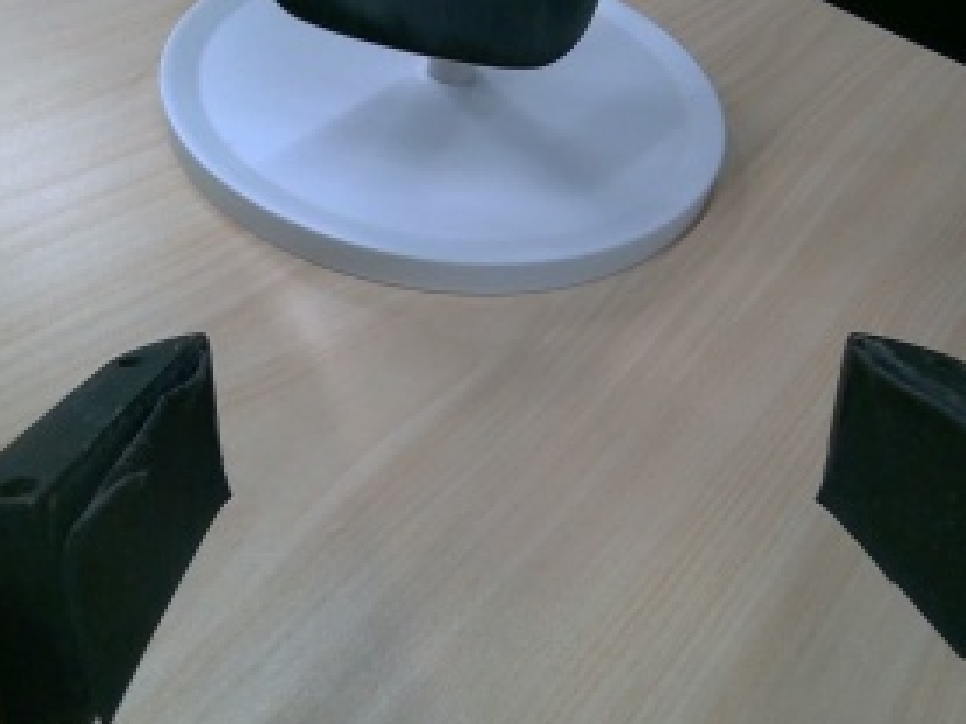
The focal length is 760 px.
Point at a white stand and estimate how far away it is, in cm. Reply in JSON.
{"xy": [439, 176], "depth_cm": 24.5}
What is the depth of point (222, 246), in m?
0.23
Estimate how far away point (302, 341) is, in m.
0.21
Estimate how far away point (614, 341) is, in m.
0.22
